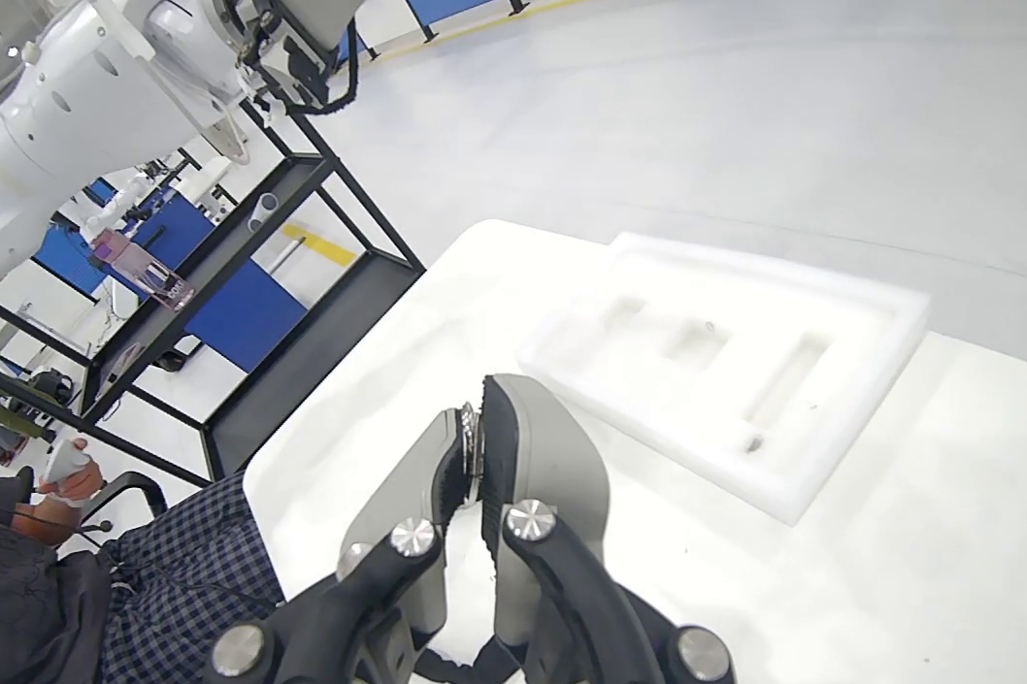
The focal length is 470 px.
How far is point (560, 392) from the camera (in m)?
0.488
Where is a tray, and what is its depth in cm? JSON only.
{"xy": [837, 371], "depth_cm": 34.5}
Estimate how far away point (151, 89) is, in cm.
30.4
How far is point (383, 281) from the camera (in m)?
1.320
